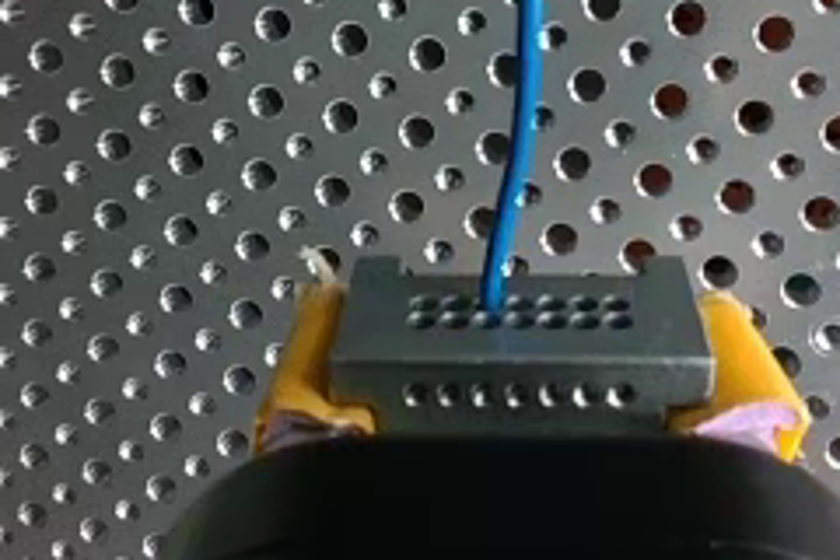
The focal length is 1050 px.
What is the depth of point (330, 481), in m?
0.082
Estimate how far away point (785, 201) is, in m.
0.254
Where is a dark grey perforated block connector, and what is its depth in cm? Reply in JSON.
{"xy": [589, 358], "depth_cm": 11.1}
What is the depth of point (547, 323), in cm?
11.8
